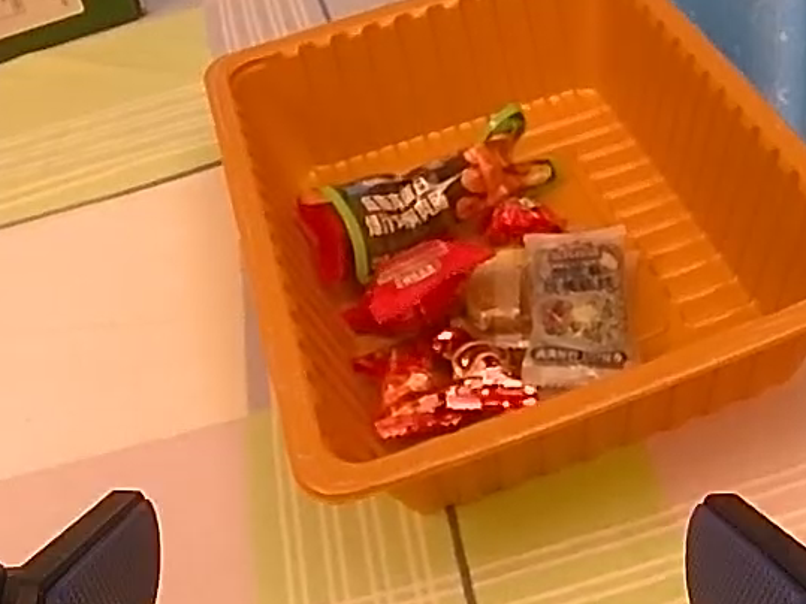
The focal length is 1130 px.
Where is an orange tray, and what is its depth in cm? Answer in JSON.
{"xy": [727, 109], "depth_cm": 45.4}
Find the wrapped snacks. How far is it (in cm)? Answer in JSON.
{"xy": [480, 281], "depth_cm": 45.0}
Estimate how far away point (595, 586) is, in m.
0.370
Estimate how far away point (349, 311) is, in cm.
45.6
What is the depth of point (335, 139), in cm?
56.1
